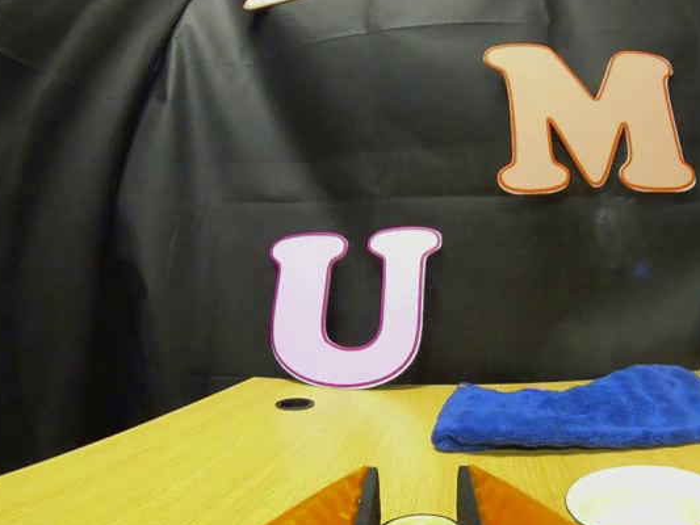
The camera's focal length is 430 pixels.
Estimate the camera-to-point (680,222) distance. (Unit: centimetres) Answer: 55.7
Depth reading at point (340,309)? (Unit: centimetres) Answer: 71.3
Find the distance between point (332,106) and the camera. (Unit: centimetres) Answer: 74.0
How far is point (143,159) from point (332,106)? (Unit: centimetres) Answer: 36.3
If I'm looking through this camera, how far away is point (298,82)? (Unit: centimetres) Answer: 76.1
